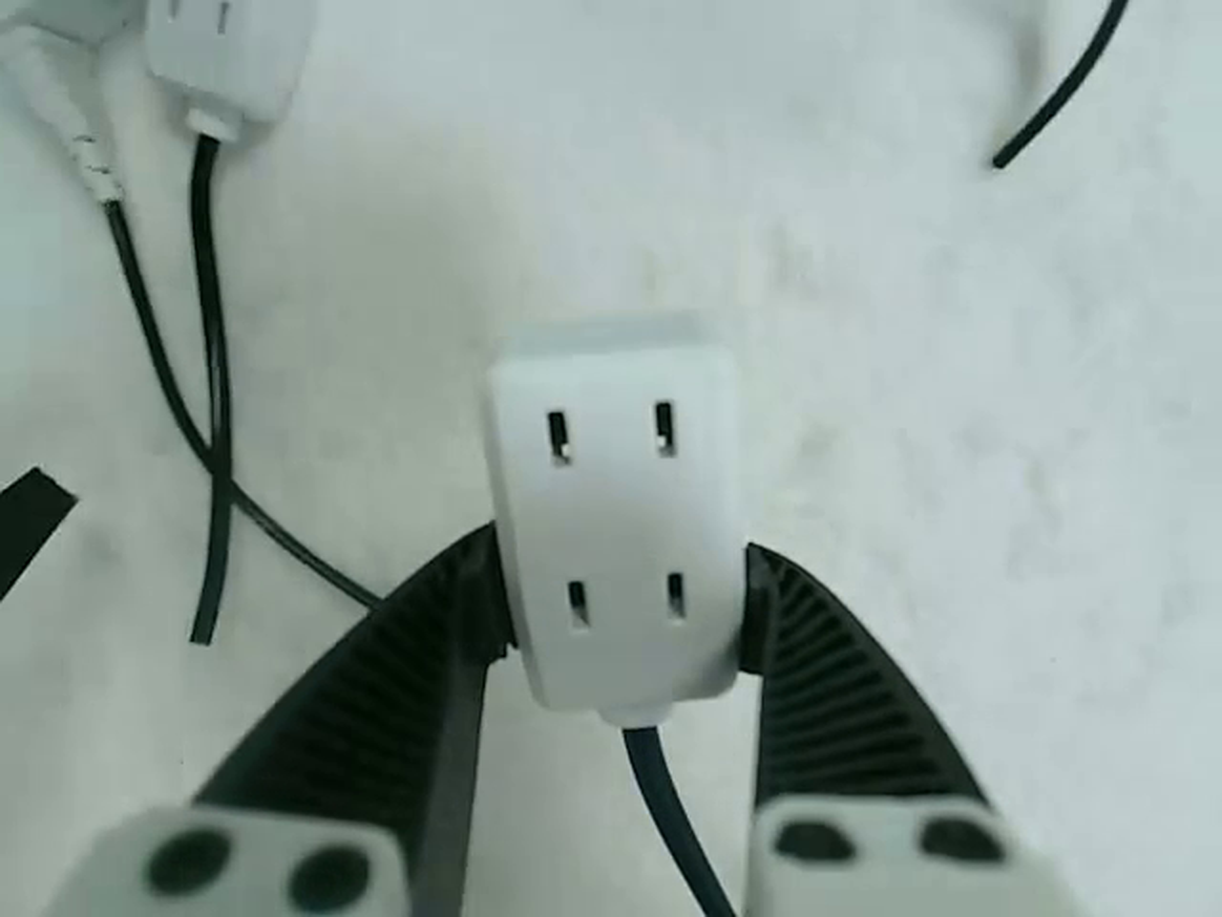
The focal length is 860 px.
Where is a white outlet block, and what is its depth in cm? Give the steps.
Location: (615, 518)
Edges: (498, 533), (741, 515)
Size in the image = sqrt((741 - 498)**2 + (533 - 515)**2) = 244 px
Physical size ~ 3.3 cm
Distance from the camera = focal length * physical size / size in the image = 860 * 3.3 / 244 = 11.6 cm
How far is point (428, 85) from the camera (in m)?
0.21
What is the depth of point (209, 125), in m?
0.21
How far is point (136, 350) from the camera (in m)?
0.23
